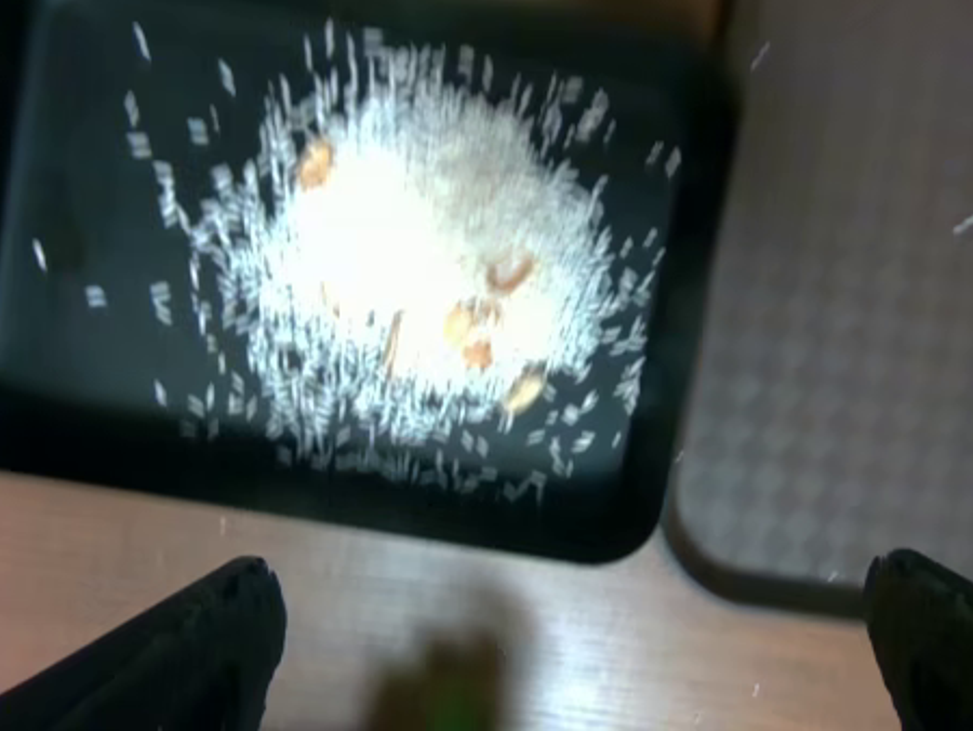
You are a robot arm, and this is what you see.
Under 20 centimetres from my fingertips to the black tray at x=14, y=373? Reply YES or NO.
NO
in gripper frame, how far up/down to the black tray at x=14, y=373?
down by 5.4 centimetres
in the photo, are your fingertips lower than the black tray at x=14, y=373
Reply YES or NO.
YES
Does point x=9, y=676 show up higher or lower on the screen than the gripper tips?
lower
